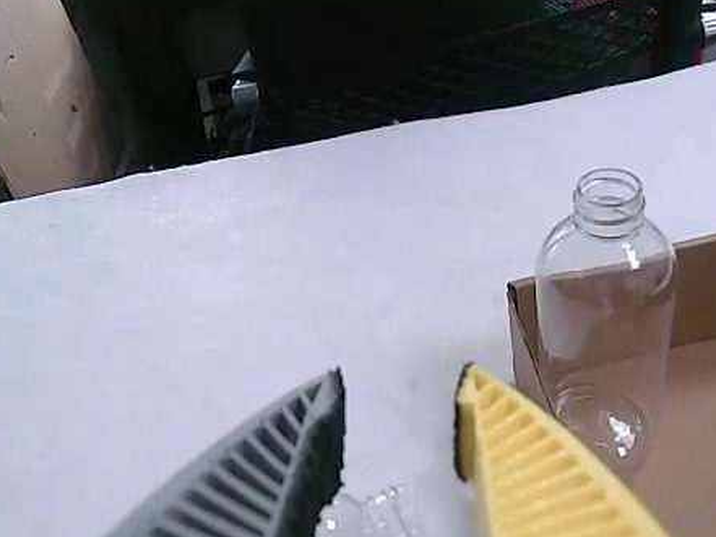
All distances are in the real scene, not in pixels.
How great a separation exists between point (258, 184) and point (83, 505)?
0.20m

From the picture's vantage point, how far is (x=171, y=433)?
11.98 inches

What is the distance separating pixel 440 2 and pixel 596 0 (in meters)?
0.15

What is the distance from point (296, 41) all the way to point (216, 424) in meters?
0.45

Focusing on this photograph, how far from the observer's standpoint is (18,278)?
396 millimetres

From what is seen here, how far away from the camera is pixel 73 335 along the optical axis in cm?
35.7

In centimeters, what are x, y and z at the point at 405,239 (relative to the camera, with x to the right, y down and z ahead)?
(2.4, -1.5, 37.1)

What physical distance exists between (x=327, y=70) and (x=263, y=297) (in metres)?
0.39

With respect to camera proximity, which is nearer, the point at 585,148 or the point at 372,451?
the point at 372,451

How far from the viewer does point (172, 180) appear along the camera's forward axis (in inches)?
17.44

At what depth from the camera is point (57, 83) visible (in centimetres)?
104.6

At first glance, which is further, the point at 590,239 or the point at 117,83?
the point at 117,83

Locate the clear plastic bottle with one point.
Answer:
(606, 291)

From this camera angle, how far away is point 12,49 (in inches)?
37.06

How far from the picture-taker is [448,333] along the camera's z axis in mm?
319

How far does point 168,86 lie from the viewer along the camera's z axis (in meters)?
1.49

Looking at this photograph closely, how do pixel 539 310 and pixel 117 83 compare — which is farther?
pixel 117 83

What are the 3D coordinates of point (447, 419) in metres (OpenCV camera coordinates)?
(0.035, 0.059, 0.286)
